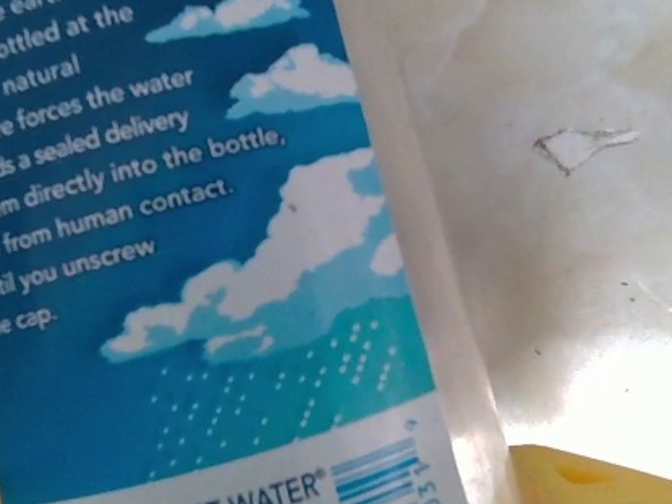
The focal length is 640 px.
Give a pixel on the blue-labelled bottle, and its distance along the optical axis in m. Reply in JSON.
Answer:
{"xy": [169, 209], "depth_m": 0.055}

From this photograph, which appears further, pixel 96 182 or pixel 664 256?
pixel 664 256

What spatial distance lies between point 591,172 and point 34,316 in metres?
0.09

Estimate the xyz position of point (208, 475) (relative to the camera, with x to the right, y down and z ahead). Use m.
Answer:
(-0.011, 0.019, 0.055)

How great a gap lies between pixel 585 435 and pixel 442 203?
51mm

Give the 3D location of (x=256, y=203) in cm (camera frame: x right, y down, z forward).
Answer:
(-0.7, -0.4, 5.6)

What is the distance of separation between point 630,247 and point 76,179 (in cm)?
9.4

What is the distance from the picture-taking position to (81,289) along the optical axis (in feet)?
0.18

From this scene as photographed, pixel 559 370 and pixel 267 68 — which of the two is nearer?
pixel 267 68

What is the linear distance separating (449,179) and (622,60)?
0.03 metres

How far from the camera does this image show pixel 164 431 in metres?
0.06

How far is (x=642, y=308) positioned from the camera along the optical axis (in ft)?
0.37

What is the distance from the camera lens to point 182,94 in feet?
0.18

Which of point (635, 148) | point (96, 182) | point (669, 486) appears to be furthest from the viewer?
point (635, 148)

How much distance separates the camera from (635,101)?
10.7cm

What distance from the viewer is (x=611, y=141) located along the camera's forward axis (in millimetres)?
109

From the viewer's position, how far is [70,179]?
0.05 metres

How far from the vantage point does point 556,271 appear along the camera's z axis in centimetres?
11.4
